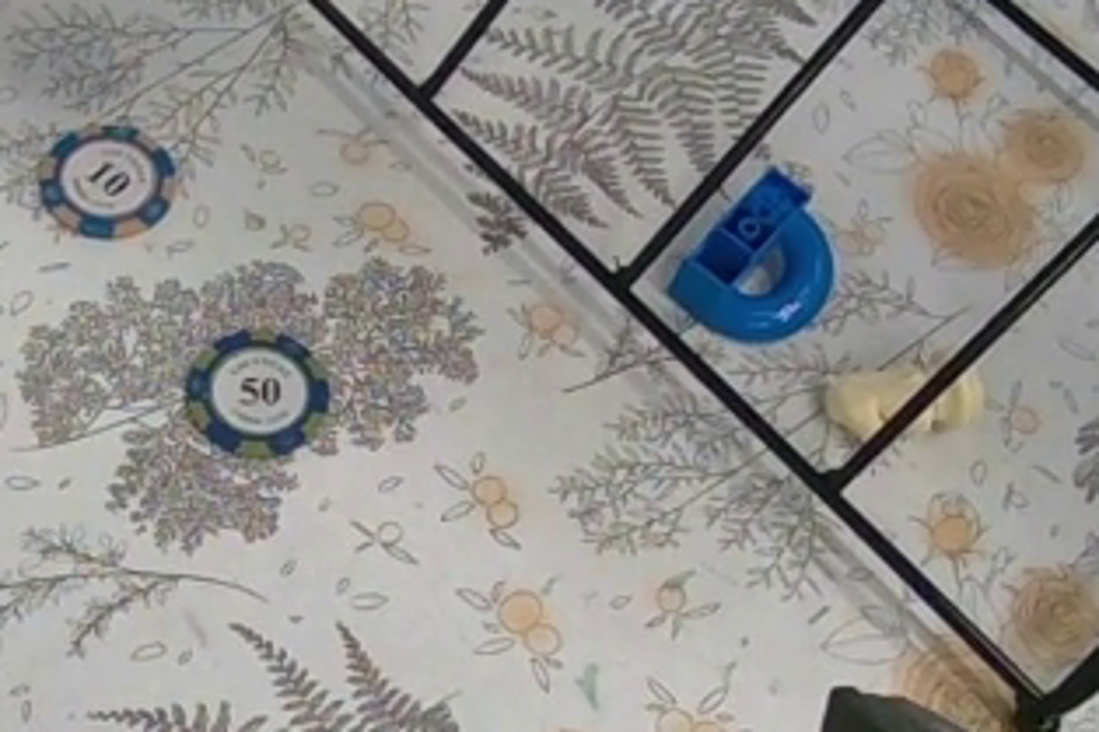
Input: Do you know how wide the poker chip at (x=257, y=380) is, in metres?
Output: About 0.040 metres
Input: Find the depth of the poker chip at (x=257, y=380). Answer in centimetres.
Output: About 42.5 centimetres
